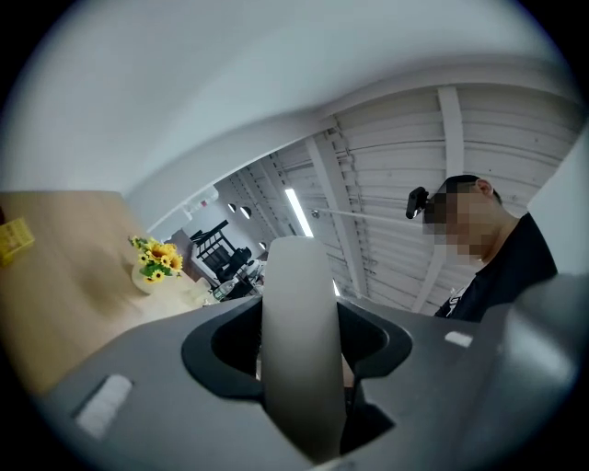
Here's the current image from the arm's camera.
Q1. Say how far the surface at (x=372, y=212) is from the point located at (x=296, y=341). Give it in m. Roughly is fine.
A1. 2.5 metres

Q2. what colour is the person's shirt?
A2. Black

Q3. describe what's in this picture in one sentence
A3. A fisheye view from a gripper shows a wooden surface with a flower arrangement on the left, a person in dark clothing with a blurred face on the right, and a white beamed ceiling with a strip light above.

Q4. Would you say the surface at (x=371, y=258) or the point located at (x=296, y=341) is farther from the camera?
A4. the surface at (x=371, y=258)

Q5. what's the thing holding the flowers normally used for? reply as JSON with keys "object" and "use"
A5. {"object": "vase", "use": "holding and displaying flowers"}

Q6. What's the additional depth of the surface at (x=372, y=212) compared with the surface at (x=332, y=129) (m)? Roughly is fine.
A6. 0.5 metres

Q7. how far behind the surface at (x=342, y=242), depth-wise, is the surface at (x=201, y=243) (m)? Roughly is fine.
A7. 1.1 metres

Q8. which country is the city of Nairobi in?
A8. Kenya

